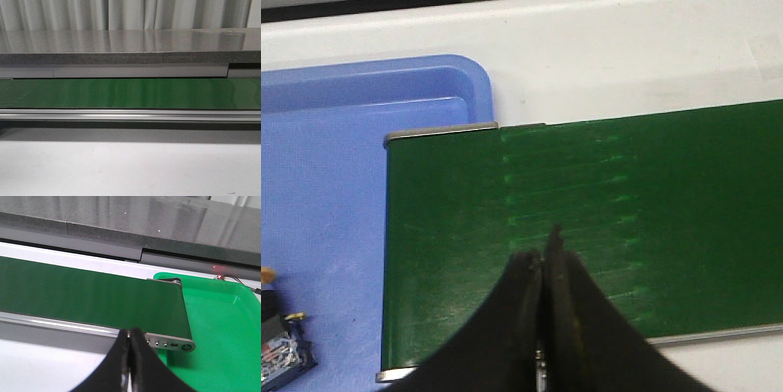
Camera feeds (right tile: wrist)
Depth estimate for the blue tray @ (343, 133), please. Measure in metres. -> about 0.420m
In this picture, how far from the camera is the point at (447, 371) (metres)? -> about 0.070m
How far away does the point at (273, 326) sit from the point where this was shot (metres)? -> about 0.340m
Range to the point at (623, 46) (metres)? -> about 0.443m
Say the depth of the point at (353, 153). Measure in metres. -> about 0.413m
Please tell me the depth of the point at (426, 12) as seen from the camera. Measure in metres. -> about 0.467m
What is the distance between the camera and the point at (409, 391) (metres)? -> about 0.065m
How far apart are the point at (353, 153) and the blue tray @ (343, 133) in real space, point to point (metres)? -> about 0.021m
